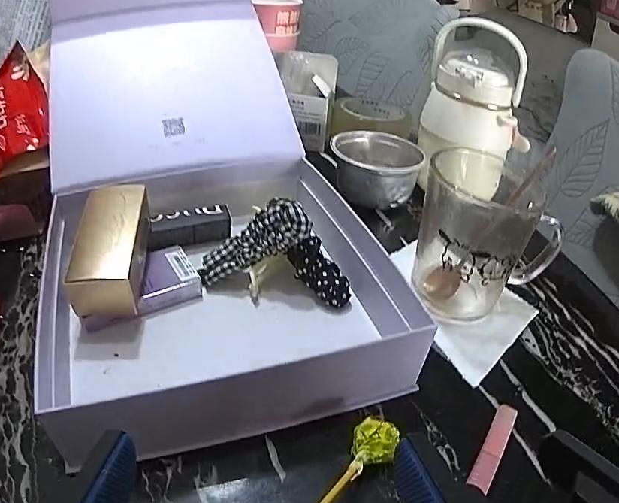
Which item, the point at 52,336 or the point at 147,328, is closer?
the point at 52,336

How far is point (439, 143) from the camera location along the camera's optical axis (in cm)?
44.3

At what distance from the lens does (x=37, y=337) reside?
0.717 feet

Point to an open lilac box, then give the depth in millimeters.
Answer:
[231,386], 217 millimeters

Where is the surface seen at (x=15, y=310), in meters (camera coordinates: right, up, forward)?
(-0.232, -0.041, 0.309)

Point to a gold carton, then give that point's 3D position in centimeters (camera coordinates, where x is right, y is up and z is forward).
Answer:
(107,247), at (-13.2, 0.5, 28.5)

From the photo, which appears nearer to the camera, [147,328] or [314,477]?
[314,477]

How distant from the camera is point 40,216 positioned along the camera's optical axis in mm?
384

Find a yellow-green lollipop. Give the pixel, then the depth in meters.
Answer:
(372,443), 0.228 meters

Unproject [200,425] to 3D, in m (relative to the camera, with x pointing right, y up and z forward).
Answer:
(-0.057, -0.091, 0.227)

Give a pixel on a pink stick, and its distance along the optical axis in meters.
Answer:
[491,449], 0.239 meters

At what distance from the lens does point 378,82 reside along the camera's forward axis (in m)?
0.758

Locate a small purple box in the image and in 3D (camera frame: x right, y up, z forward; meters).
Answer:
(172, 284), at (-0.098, -0.023, 0.319)

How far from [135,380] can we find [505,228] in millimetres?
254

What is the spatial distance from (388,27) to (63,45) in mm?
569

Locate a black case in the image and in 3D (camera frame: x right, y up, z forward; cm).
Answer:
(186,221), at (-10.0, 2.6, 36.8)

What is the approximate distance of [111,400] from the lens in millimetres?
193

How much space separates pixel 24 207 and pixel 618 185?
0.708m

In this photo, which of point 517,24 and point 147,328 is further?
point 517,24

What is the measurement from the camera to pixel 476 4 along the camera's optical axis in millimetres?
1874

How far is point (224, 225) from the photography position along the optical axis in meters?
0.380

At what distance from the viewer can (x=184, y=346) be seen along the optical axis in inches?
11.61

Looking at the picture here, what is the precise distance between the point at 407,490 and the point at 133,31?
1.560ft
